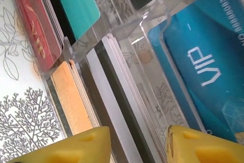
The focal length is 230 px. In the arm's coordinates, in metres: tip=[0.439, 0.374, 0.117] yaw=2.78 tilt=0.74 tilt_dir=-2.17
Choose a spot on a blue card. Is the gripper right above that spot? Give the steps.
Blue card: at (227, 79)
Going straight down, the gripper lands at: (123, 130)
Error right in the picture ≈ 0.046 m
Error up in the picture ≈ 0.025 m
Picture right, in the arm's axes = (cos(yaw), sin(yaw)) = (cos(2.78), sin(2.78)) = (-0.935, 0.354)
Picture up, in the arm's axes = (-sin(yaw), cos(yaw)) = (-0.354, -0.935)
Move = error right × picture right + error up × picture up = 0.046 × (-0.935, 0.354) + 0.025 × (-0.354, -0.935) = (-0.052, -0.007) m
New position = tip + move = (0.439, 0.374) + (-0.052, -0.007) = (0.387, 0.367) m
Length of the move = √((-0.052)² + (-0.007)²) = 0.052 m
Lined up (within 0.02 m)? 0.052 ≥ 0.02, so no
